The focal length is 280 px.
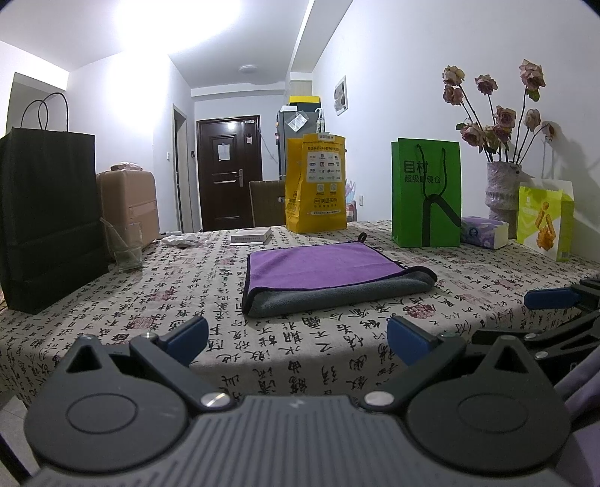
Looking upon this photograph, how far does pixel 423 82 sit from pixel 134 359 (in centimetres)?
159.9

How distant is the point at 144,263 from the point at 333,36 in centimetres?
307.5

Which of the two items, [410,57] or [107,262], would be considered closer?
[107,262]

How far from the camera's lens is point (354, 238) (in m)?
0.79

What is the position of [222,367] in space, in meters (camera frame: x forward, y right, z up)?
(0.257, -0.077, -0.118)

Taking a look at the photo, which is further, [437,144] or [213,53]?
[213,53]

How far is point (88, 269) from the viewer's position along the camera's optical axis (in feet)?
1.57

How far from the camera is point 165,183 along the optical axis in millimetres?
3139

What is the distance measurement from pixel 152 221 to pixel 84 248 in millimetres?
350

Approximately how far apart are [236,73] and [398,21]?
3391 millimetres

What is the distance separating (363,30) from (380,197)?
1.42 m

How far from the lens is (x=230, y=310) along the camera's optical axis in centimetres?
37.8

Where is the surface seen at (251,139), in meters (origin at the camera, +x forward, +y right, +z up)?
(4.790, -0.864, 2.024)

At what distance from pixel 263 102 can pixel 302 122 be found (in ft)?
6.24

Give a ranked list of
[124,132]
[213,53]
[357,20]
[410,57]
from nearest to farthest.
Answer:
[410,57], [357,20], [124,132], [213,53]

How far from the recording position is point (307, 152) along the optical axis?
2.684ft

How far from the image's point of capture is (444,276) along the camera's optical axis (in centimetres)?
45.7

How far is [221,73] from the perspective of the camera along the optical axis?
372.6 centimetres

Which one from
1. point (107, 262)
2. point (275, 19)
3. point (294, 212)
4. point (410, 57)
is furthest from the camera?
point (275, 19)

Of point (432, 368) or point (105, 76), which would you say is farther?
point (105, 76)

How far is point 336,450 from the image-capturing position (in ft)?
0.14

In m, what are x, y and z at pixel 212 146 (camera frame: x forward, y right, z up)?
(4.735, -1.577, 1.899)

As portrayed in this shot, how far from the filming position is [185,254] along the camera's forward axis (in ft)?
2.27
